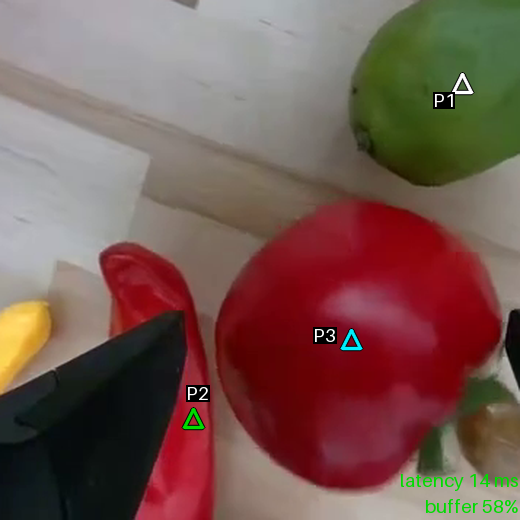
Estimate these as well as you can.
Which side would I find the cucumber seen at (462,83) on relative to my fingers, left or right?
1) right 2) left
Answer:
1) right
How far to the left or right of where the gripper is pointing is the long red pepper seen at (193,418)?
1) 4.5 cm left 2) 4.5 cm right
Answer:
1) 4.5 cm left
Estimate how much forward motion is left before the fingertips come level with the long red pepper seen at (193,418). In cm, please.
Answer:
1.5 cm
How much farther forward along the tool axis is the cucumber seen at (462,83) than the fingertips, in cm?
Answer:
1.2 cm
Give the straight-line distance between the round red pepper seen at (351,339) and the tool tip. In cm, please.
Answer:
1.8 cm
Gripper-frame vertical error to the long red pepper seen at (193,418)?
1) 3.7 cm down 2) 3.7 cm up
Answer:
1) 3.7 cm down
